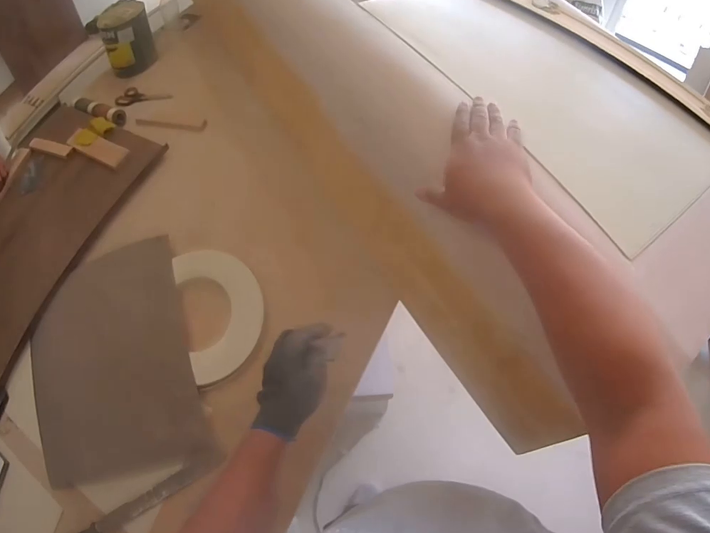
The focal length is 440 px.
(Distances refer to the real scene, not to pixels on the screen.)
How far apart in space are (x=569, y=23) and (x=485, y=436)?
98.7 centimetres

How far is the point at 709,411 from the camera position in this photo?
1182mm

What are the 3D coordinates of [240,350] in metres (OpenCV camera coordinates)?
(-0.204, 0.146, 0.742)

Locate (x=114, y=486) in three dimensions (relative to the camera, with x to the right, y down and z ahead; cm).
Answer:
(-44.0, 38.1, 61.7)

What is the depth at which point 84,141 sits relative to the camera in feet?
3.127

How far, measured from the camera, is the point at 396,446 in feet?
3.830

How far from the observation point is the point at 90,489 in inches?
23.85

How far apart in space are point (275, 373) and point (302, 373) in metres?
0.039

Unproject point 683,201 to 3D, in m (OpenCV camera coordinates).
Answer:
(0.543, -0.111, 0.574)

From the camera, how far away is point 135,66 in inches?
46.48

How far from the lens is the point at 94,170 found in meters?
0.918

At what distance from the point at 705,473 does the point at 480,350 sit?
444mm

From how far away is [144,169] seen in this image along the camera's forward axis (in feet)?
3.071

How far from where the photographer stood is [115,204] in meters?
0.890

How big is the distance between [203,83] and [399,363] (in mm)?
1050

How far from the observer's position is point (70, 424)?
0.643m
